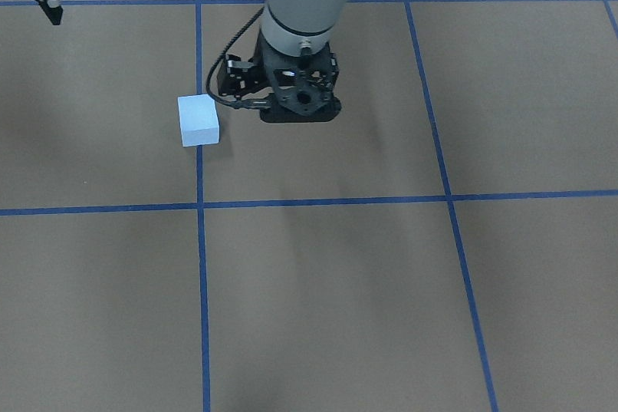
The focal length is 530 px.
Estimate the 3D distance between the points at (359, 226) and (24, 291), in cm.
51.3
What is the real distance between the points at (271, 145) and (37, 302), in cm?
42.9
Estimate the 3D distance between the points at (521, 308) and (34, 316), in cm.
71.5
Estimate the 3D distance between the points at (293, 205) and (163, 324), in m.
0.265
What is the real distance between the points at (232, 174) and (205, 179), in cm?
4.4
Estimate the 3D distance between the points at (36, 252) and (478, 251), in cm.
67.8
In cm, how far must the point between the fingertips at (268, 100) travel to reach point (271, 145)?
16.0
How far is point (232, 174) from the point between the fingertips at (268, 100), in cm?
17.0
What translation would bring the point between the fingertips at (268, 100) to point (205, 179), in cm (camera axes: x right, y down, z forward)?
-9.4, 11.8, 11.6
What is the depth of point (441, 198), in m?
0.858
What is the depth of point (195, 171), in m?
0.855
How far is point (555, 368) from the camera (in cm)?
75.7
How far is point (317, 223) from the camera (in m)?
0.833
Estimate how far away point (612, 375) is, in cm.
75.4
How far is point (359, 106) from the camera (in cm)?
92.1
